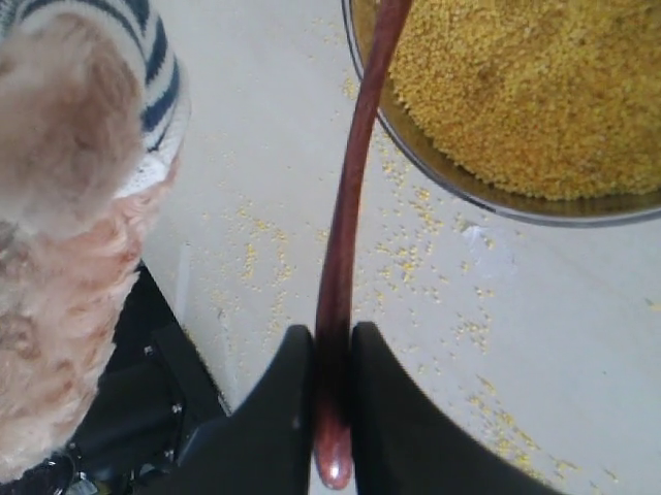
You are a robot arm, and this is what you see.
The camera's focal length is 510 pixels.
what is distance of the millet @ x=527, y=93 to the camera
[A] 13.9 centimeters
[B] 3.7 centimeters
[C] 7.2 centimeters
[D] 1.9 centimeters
[A]

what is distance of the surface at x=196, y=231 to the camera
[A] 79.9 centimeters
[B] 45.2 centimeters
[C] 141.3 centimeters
[B]

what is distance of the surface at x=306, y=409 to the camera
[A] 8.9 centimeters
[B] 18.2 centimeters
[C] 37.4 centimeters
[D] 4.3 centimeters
[A]

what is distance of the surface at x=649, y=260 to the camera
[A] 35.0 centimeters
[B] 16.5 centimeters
[B]

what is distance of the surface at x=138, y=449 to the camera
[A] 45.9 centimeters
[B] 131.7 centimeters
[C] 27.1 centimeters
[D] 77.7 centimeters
[A]

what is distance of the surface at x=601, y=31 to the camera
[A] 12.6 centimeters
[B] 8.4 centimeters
[A]

